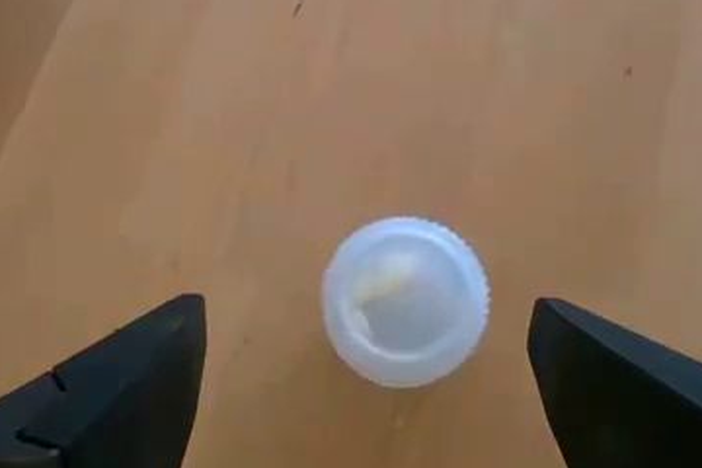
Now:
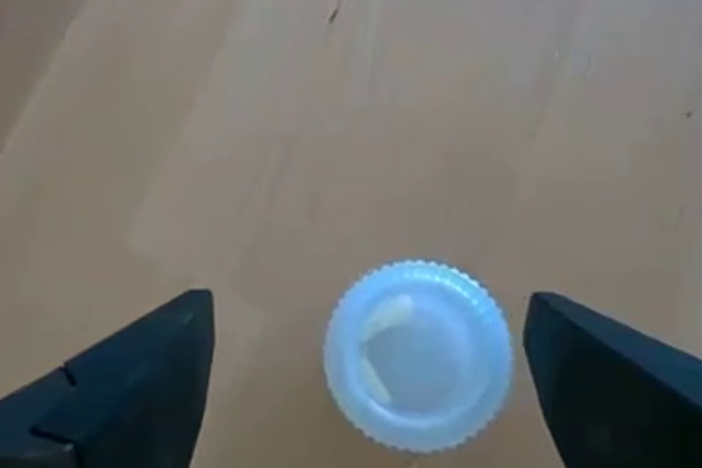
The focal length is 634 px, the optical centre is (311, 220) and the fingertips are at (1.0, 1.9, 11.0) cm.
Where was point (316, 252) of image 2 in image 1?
[299, 223]
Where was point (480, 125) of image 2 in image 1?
[437, 98]
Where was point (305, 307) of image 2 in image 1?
[292, 273]
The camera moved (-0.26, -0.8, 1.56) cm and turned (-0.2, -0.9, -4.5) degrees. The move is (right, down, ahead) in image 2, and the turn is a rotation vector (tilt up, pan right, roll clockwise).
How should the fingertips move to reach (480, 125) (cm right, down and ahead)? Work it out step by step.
Same point in image 1: (437, 98)
Lens distortion: small
Corrected for the turn = (437, 98) rotated by (0.2, 0.9, 4.5) degrees = (457, 106)
Shift in x = 457 - 480 = -23 px
Pixels from centre = 457 - 311 = 146 px
Depth = (focal length * move right - pixels from centre * move ahead) / shift = (634 * (-0.26) - 146 * 1.56) / (-23) = (-164.84 - 227.76) / (-23) = -392.6 / (-23) = 17.1 cm
Right of the camera = (x - centre x) * depth / focal length = (480 - 311) * 17.1 / 634 = 4.6 cm
Down from the camera = (y - centre y) * depth / focal length = (125 - 220) * 17.1 / 634 = -2.6 cm
Offset = (right, down, depth) - fingertips = (4.6, -2.6, 17.1) - (1.0, 1.9, 11.0) = (3.6, -4.5, 6.1) cm
Would the fingertips close on that exact spot? no
